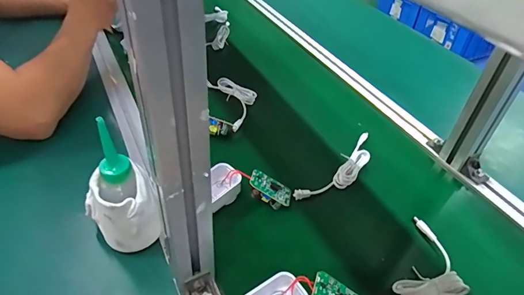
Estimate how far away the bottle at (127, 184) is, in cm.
38.9
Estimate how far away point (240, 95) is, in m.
0.65
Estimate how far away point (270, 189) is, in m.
0.49
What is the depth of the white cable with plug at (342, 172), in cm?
55.0
